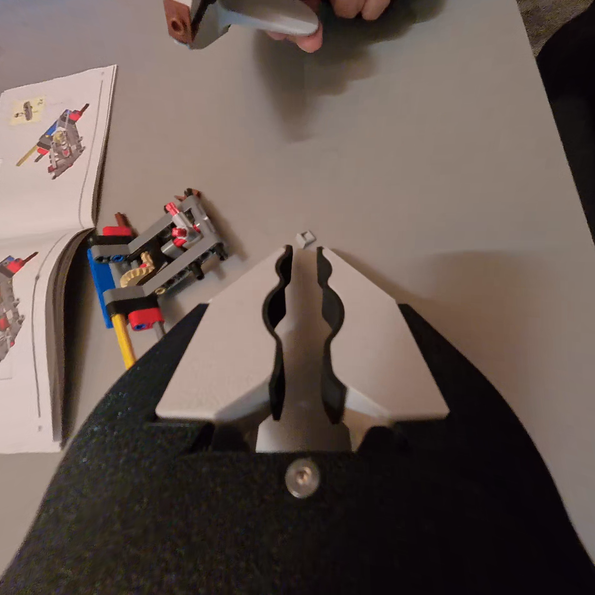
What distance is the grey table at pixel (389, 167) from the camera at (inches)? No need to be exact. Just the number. 6
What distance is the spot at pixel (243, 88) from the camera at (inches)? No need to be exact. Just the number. 7
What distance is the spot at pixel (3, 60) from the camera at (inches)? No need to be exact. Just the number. 10
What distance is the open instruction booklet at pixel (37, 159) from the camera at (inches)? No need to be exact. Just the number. 8
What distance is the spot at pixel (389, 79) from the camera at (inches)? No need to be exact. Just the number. 7
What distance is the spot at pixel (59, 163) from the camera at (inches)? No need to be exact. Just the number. 8
